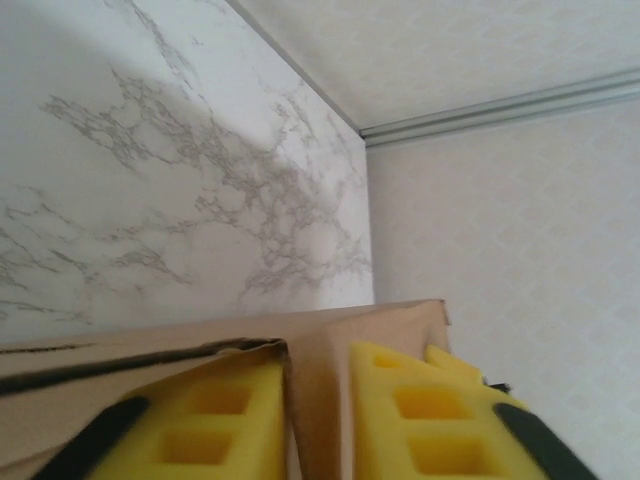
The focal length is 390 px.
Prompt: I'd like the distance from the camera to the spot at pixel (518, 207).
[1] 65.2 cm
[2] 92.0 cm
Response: 1

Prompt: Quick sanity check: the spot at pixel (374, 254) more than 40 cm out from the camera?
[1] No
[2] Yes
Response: 2

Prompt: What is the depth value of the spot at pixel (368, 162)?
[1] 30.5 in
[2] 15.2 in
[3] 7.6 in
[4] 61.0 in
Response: 1

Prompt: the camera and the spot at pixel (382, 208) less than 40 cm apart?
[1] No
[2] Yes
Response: 1

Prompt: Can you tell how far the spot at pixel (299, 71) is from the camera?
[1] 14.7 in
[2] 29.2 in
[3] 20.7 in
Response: 3

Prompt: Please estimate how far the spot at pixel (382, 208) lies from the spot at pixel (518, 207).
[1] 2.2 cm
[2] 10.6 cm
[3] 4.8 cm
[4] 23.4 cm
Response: 4

